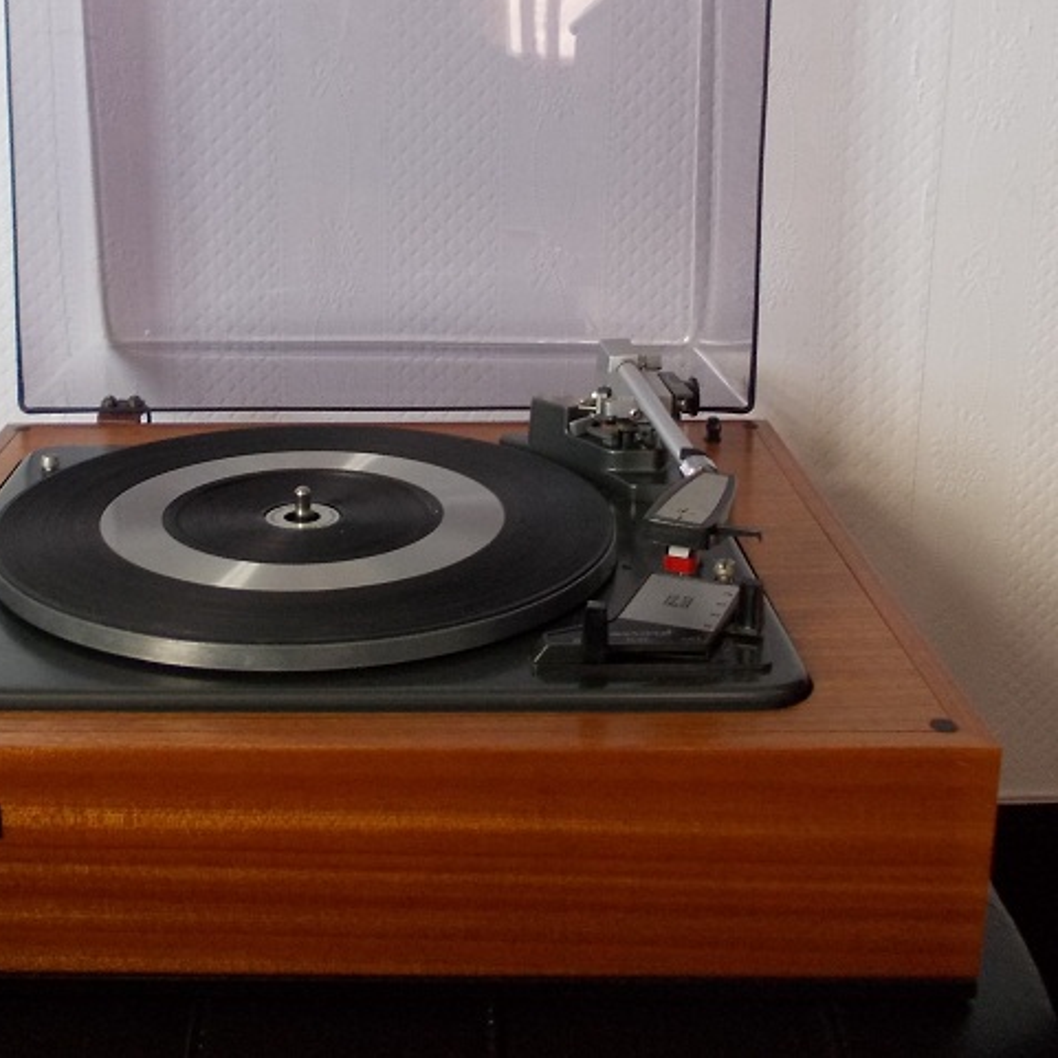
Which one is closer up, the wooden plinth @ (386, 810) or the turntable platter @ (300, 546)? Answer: the wooden plinth
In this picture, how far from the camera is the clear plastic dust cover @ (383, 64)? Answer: 111.3 centimeters
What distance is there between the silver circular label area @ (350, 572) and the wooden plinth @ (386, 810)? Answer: 12.3 centimeters
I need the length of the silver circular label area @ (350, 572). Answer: 16.4 centimeters
